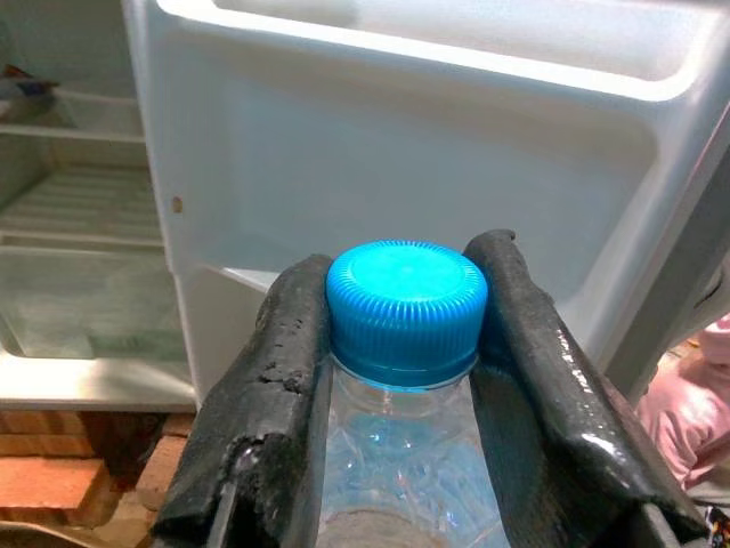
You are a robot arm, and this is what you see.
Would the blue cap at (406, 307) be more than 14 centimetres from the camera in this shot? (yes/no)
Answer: No
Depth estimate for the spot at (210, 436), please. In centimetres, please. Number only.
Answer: 5.8
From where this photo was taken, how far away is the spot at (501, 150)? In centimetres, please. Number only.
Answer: 28.5
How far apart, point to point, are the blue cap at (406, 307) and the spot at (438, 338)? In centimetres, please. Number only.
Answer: 0.7
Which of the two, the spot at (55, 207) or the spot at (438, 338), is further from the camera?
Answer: spot at (55, 207)
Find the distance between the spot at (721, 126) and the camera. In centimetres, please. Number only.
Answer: 20.4
